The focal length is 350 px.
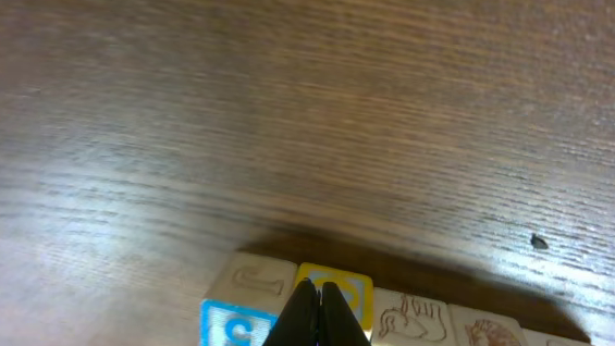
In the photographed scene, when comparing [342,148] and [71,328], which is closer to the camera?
[342,148]

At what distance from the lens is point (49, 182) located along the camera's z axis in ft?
0.513

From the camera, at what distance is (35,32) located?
0.432ft

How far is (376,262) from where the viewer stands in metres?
0.142

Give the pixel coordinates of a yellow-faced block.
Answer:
[349,296]

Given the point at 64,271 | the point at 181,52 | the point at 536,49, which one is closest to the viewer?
the point at 536,49

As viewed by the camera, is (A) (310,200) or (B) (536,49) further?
(A) (310,200)

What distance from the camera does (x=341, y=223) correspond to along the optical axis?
0.138m

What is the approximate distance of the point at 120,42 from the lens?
12.7 cm

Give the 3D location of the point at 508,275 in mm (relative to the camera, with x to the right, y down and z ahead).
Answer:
(78, 40, 134)

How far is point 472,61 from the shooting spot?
4.29 inches

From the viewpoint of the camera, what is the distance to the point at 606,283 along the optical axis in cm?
12.8

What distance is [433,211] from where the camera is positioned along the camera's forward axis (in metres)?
0.130

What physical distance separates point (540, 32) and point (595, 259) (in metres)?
0.085

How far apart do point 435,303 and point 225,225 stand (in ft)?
0.297

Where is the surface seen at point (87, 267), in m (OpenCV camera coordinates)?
(-0.105, 0.045, 0.171)

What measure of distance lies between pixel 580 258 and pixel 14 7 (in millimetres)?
226
